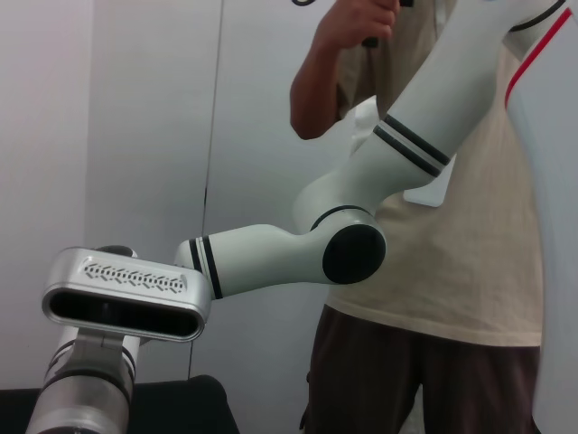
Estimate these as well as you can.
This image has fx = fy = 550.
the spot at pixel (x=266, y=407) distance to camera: 142.5 cm
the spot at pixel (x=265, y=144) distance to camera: 125.0 cm
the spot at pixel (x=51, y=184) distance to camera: 69.9 cm
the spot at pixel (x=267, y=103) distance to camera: 123.1 cm
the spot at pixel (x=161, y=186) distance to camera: 119.5 cm
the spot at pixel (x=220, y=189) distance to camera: 124.1 cm
